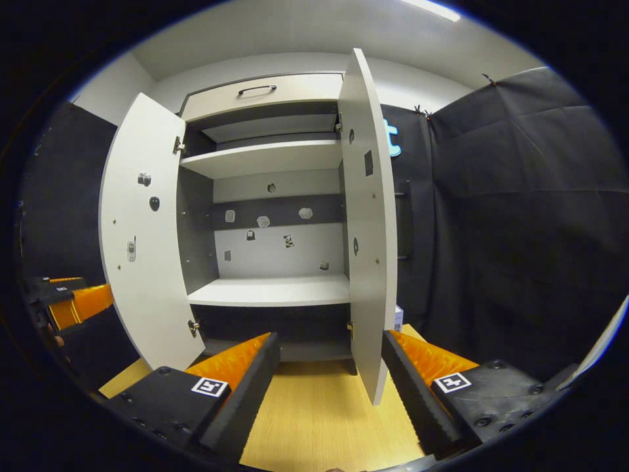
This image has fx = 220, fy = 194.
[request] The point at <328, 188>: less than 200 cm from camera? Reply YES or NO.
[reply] YES.
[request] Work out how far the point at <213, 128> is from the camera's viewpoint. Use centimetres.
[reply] 54.9 cm.
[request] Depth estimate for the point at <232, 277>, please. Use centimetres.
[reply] 70.9 cm.
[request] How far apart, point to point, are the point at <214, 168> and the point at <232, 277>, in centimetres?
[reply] 43.0 cm.
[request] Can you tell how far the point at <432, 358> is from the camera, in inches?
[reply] 3.4 in.
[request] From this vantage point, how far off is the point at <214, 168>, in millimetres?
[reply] 575 mm.
